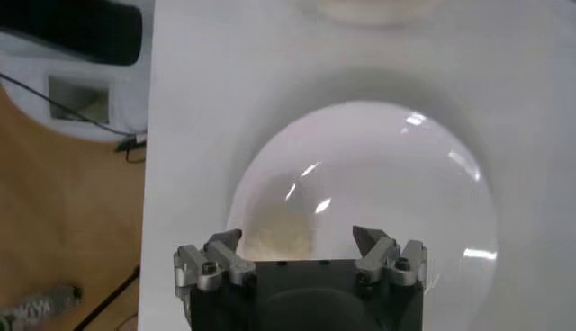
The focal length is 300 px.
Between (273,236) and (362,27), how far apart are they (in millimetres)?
274

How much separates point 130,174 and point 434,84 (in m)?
1.07

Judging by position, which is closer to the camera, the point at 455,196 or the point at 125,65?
the point at 455,196

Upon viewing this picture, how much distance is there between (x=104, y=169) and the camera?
1091 mm

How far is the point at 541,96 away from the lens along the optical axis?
0.37 metres

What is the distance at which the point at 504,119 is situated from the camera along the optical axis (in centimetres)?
36.9

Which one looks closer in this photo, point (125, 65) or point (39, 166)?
point (125, 65)

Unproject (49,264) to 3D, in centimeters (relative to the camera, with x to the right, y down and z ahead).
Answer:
(-89.8, 35.2, 109.6)

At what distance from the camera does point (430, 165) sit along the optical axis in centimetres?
35.4

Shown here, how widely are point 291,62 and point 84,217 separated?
3.632 feet

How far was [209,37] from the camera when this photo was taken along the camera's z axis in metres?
0.36

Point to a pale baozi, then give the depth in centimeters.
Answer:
(280, 237), 34.4 centimeters

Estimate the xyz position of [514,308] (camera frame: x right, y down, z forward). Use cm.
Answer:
(28.7, 17.6, 37.5)

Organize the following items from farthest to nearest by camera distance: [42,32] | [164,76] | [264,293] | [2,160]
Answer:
[2,160], [42,32], [164,76], [264,293]

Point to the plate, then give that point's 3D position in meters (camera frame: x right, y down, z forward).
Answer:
(378, 162), at (0.107, -0.010, 0.359)

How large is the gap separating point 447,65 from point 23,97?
1.08 meters

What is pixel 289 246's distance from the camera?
0.34 meters

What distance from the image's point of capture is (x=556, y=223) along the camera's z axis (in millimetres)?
373

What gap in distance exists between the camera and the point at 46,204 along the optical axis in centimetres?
108.9
